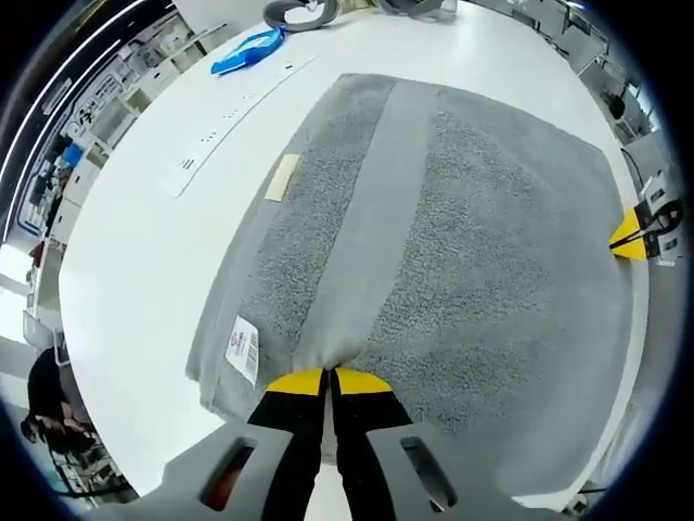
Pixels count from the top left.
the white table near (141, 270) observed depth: 7.1 inches
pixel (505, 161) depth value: 5.3 inches
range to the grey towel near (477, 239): 4.9 inches
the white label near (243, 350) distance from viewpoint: 5.1 inches
